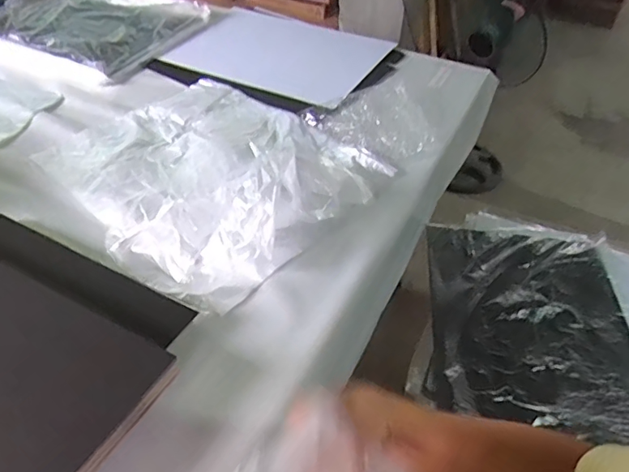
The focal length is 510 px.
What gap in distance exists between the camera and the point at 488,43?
182.8 cm

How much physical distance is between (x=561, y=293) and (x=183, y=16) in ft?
3.525

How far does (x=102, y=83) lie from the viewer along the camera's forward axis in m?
1.082

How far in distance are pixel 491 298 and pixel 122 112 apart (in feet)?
2.659

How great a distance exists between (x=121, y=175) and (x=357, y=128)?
42.7cm

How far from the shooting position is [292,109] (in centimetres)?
101.5

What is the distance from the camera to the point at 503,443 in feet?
1.255

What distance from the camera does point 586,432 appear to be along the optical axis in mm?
807

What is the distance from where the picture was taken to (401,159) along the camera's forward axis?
92.1 cm

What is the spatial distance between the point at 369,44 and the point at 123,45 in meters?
0.584

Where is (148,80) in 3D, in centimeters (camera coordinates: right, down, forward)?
(-35.9, -33.6, 111.2)

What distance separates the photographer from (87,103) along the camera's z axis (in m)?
1.045

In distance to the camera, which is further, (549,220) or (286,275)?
(549,220)

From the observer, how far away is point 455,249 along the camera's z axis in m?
1.103

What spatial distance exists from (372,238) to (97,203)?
441mm

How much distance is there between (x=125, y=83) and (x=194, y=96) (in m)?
0.173

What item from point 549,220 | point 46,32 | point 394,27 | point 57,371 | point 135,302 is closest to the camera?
point 57,371

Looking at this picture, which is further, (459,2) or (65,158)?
(459,2)

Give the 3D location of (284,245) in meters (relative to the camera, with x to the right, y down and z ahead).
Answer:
(-0.044, 0.014, 0.750)

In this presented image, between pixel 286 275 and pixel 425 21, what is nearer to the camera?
pixel 286 275

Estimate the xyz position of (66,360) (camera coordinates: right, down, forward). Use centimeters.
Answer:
(-27.7, 13.9, 57.2)

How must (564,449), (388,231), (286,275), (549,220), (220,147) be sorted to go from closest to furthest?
(564,449)
(286,275)
(388,231)
(220,147)
(549,220)

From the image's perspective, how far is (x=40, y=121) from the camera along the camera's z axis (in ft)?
3.217
